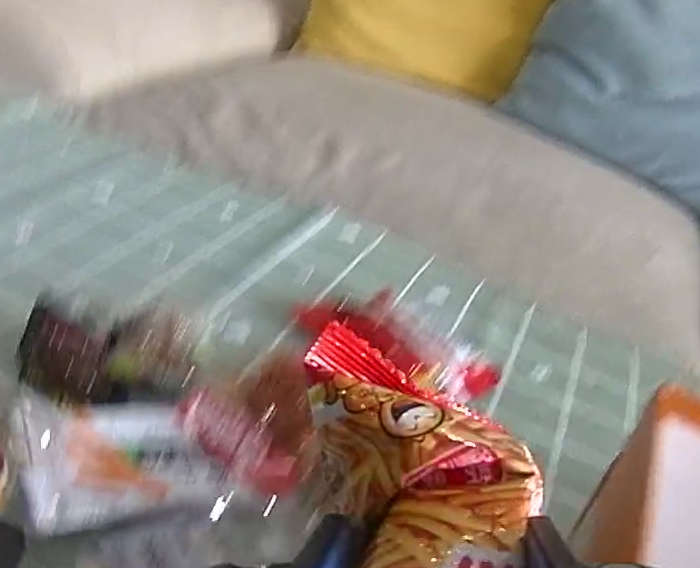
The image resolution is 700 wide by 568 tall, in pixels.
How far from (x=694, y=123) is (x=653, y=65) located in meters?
0.103

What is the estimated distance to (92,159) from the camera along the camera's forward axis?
0.655 metres

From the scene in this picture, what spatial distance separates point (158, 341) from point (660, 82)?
2.803ft

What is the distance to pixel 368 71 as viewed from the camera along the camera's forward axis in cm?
110.9

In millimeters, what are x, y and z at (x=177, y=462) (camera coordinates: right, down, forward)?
(-81, 81, 333)

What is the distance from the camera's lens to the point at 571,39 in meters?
1.029

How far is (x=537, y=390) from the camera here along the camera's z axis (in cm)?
49.7

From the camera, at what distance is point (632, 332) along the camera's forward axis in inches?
25.12

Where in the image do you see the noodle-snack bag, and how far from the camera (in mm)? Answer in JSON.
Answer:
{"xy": [440, 493], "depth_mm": 140}

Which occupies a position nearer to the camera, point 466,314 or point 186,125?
point 466,314

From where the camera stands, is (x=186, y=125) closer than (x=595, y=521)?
No

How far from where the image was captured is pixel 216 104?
0.832 meters

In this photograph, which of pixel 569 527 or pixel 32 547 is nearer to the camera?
pixel 32 547

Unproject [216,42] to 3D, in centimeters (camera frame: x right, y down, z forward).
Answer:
(-20.7, -36.5, 108.1)

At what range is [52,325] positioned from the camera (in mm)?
380

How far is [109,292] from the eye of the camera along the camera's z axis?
0.478m

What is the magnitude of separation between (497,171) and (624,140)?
0.881 ft

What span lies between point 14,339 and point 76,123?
0.373 metres
